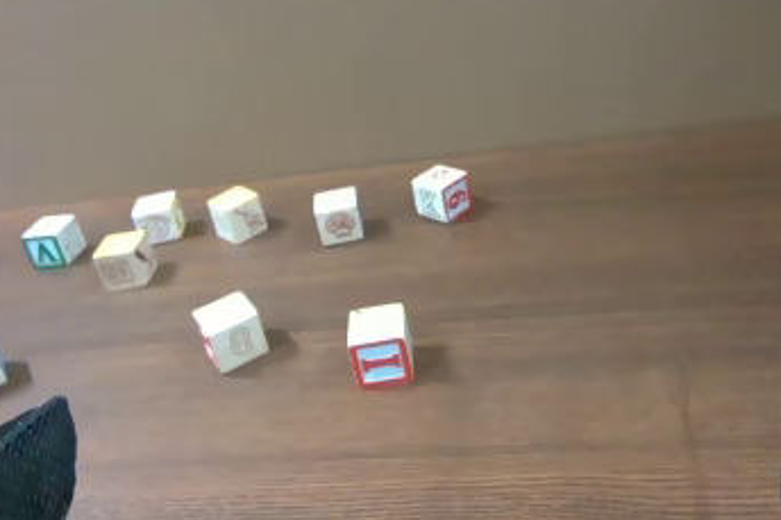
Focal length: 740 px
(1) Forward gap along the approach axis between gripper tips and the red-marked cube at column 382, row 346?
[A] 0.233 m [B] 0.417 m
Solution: A
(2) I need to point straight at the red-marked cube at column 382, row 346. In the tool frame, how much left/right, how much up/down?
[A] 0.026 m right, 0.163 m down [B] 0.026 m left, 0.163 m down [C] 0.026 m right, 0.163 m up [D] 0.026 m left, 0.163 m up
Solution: B
